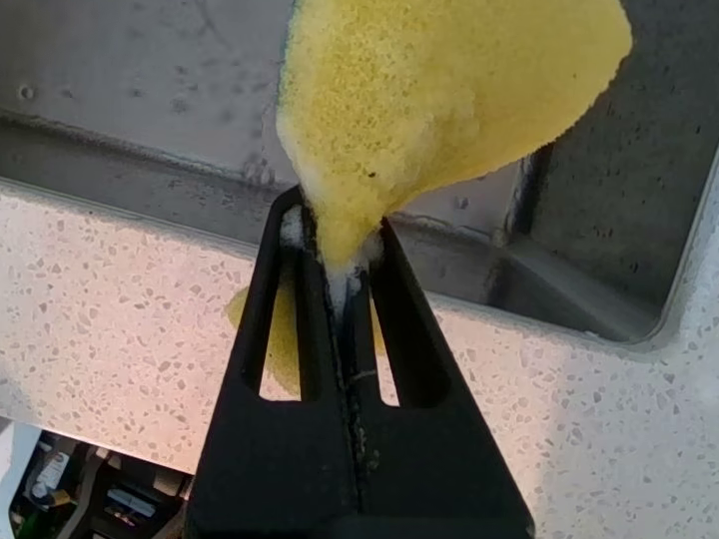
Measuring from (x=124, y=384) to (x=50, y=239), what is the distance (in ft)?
0.235

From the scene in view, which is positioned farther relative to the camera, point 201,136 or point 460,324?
point 201,136

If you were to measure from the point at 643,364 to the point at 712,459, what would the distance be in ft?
0.159

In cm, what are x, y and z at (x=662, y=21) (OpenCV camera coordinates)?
(15.5, -12.9, 34.9)

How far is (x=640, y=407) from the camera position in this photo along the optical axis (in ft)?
0.924

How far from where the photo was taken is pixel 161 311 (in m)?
0.269

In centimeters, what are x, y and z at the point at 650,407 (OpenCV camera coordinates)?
(11.6, 5.5, 28.2)

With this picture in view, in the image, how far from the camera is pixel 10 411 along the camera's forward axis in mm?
275

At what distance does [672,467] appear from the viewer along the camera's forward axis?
286mm

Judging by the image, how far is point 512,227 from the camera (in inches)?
19.04

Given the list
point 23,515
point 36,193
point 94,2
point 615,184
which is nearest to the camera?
point 36,193

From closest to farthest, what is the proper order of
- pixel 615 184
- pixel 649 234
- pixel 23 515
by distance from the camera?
pixel 649 234, pixel 615 184, pixel 23 515

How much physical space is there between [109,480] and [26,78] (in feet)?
2.357

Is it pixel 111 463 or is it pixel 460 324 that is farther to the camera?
pixel 111 463

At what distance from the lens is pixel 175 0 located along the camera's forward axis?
452 mm

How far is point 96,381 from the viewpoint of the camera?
0.896 ft

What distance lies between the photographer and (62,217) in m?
0.260

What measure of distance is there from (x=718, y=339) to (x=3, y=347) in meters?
0.300

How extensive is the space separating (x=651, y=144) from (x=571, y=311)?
9.0cm

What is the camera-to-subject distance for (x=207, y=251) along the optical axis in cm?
26.5

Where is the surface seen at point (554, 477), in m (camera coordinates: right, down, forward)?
(0.079, 0.086, 0.286)

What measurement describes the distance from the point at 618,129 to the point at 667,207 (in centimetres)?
8.5

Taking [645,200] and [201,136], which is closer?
[645,200]
